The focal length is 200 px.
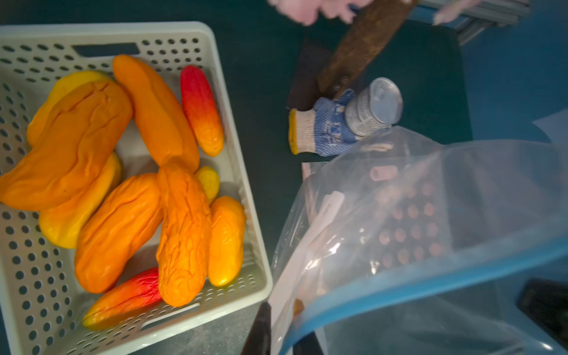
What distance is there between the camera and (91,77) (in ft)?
0.785

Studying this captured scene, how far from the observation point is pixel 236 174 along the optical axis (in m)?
0.307

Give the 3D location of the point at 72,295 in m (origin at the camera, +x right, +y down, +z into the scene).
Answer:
(-0.259, 0.118, 0.246)

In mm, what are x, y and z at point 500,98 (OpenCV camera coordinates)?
(477, -194, 432)

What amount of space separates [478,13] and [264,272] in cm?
62.0

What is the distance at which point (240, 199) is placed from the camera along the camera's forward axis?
317mm

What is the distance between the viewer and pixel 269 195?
0.339 metres

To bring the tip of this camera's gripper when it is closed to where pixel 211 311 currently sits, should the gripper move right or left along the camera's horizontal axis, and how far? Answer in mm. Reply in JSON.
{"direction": "left", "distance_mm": 81}

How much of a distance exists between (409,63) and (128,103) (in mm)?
541

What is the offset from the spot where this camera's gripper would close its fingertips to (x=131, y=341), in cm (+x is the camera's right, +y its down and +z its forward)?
(-15.8, 9.6, 11.4)

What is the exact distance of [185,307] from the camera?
254 mm

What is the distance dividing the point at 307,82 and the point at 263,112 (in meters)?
0.102

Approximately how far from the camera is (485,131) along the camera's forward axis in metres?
0.455

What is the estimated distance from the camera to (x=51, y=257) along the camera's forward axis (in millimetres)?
232

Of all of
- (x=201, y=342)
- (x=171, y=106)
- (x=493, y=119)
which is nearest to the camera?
(x=171, y=106)

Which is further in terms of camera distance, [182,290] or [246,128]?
[246,128]

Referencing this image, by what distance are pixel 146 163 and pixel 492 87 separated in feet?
2.320

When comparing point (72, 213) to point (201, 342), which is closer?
point (72, 213)

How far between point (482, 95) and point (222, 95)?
0.583 meters

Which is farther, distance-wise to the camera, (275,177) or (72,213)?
(275,177)

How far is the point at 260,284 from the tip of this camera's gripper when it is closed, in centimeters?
17.9

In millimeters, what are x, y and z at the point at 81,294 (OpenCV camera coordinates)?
(-261, 123, 259)

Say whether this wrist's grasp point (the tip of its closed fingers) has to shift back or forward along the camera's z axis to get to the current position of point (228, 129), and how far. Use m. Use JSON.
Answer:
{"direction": "forward", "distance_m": 0.171}

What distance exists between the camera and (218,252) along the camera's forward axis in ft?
0.857

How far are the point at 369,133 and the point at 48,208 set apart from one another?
1.480 ft

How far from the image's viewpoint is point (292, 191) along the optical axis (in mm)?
349

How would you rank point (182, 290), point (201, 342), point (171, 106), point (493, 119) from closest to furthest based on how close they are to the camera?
point (182, 290), point (171, 106), point (201, 342), point (493, 119)
